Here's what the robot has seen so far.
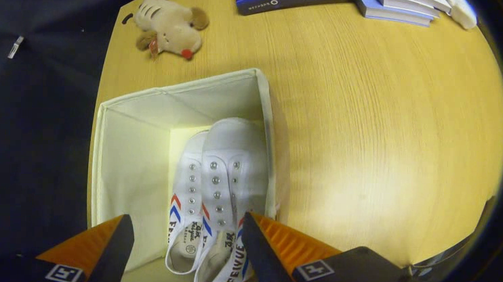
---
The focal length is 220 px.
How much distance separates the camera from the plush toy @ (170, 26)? about 0.353 metres
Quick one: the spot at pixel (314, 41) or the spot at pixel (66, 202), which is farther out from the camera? the spot at pixel (66, 202)
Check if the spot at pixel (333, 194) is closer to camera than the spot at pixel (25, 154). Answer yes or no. yes
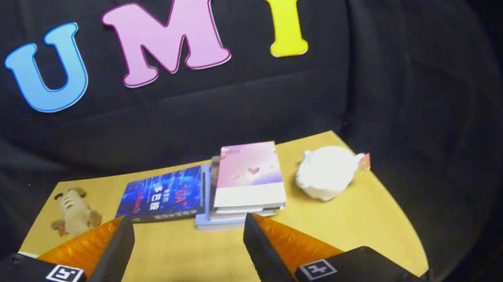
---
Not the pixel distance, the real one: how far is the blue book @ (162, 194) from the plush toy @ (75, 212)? about 0.286 metres
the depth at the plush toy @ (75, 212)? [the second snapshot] about 0.472 metres
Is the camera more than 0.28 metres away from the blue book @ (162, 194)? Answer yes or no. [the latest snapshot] yes
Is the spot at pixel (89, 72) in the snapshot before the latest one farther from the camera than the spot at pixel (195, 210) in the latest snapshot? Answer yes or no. yes
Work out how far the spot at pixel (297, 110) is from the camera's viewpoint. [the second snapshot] about 0.847 metres
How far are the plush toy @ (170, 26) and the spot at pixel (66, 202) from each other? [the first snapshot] about 0.839 metres
